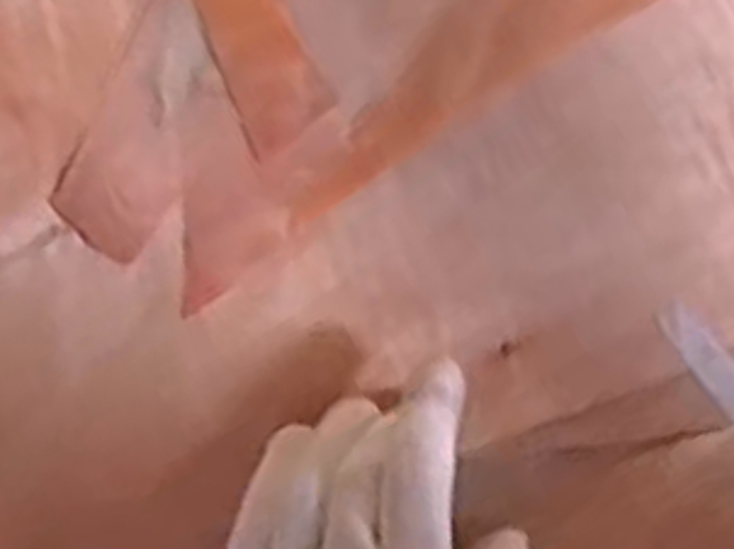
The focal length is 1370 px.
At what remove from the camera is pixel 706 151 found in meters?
0.506

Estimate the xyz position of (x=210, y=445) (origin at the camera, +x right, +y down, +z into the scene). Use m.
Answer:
(-0.054, 0.059, 0.475)

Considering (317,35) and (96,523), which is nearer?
(96,523)

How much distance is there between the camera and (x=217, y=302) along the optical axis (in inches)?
19.16

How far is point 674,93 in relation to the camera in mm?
513

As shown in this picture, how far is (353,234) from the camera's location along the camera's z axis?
494 millimetres

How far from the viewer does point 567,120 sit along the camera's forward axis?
0.507 metres

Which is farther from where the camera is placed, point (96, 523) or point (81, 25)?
point (81, 25)

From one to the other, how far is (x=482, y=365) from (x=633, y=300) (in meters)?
0.060

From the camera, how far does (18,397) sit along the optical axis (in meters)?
0.479

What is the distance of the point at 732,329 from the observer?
0.494 metres

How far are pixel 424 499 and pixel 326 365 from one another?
0.078 meters

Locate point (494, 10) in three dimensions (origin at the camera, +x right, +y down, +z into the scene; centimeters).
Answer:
(4.9, -10.1, 52.3)

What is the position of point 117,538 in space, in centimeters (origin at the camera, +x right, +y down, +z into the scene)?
(-8.4, 8.9, 46.6)

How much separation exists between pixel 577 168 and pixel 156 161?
0.155 metres

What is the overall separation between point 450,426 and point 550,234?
9.8cm

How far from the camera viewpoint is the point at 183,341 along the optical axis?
484 millimetres

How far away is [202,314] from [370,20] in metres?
0.131

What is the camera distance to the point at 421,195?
499 millimetres

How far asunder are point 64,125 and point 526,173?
0.566 ft
